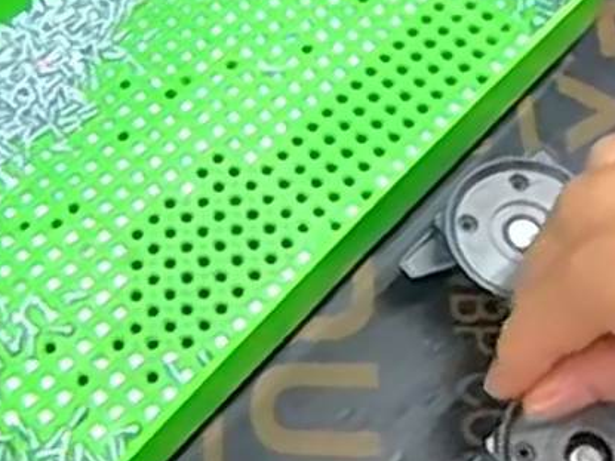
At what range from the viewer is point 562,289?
0.801 feet

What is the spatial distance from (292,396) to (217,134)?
0.279ft

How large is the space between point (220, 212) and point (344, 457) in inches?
3.15

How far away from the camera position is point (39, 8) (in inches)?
13.82

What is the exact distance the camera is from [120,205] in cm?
32.6

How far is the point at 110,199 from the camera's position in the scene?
32.7 centimetres

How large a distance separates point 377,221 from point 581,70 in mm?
92

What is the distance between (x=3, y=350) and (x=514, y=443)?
142mm

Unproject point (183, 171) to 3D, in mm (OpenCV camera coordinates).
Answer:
(-39, -18, 330)

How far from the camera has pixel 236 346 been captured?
30.8 cm

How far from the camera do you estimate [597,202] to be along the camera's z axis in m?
0.253

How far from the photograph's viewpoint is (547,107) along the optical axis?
35.9 centimetres

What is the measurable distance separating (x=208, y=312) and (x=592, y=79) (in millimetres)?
151

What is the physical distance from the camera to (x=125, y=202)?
0.326 meters

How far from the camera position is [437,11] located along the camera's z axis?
361mm

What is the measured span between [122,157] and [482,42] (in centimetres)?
12.3

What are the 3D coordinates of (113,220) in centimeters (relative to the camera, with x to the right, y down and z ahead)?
(-5.9, -0.3, 32.3)

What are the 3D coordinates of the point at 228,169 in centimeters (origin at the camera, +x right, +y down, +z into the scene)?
(-2.5, -1.9, 33.1)
